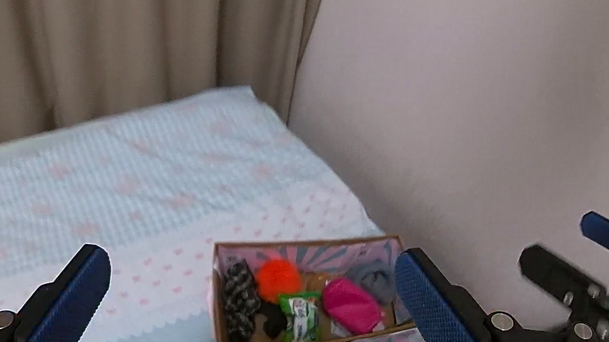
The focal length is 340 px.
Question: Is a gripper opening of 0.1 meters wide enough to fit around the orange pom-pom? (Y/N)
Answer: Y

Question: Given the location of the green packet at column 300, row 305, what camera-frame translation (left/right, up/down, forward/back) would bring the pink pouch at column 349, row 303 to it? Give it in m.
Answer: 0.07 meters left, 0.01 meters down, 0.01 meters forward

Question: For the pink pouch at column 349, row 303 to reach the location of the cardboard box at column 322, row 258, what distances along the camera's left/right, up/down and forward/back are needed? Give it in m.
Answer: 0.03 meters left, 0.05 meters up, 0.07 meters forward

